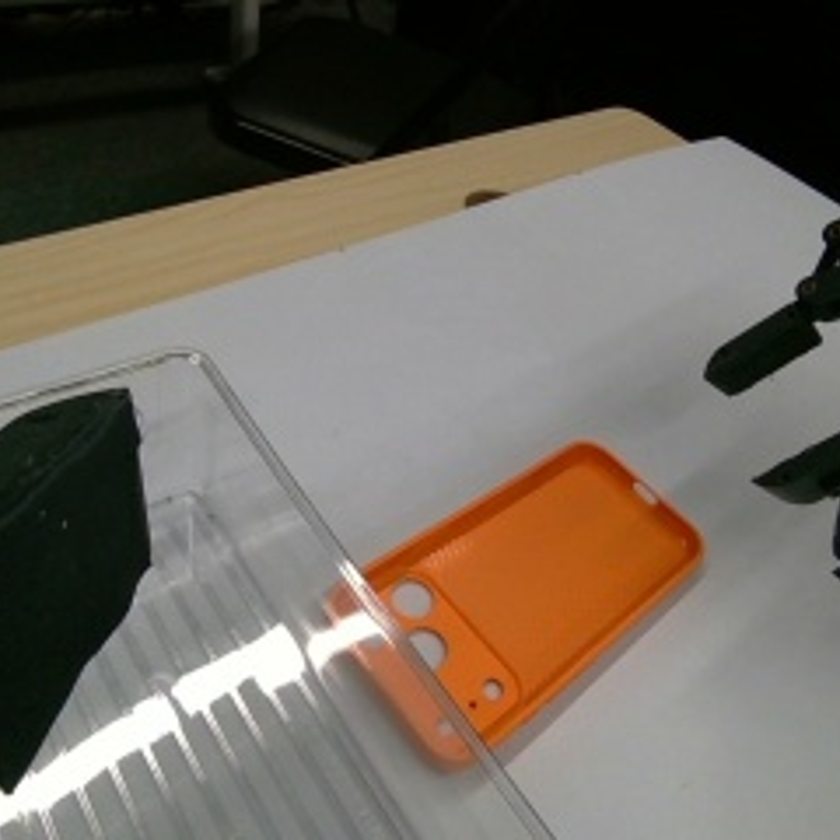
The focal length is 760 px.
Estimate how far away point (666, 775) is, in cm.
25.9
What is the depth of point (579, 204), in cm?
50.7
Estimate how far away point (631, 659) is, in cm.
28.6
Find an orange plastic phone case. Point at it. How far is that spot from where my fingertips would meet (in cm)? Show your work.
Where the fingertips would meet: at (510, 434), depth: about 11.2 cm
Orange plastic phone case: at (512, 589), depth: about 29.4 cm
Forward = object depth - fingertip depth = 29.4 - 11.2 = 18.2 cm
Right of the fingertips: about 1.7 cm
Down from the fingertips: about 6.3 cm
Total distance = sqrt(forward^2 + right^2 + down^2) = sqrt(18.2^2 + 1.7^2 + 6.3^2) = 19.3 cm
